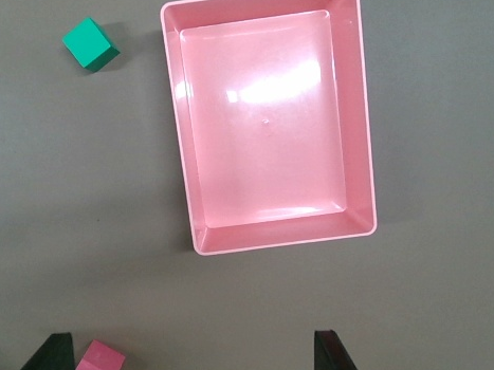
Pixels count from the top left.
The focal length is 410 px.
Input: To get the green foam cube seen at <86, 41> out of the picture by the longest sideways route, do I slide it left or right?
Output: Right
Input: If this photo were cut into a left photo and a right photo, which one, right or left, would the green foam cube seen at <86, 41> mostly fit into?
Output: Left
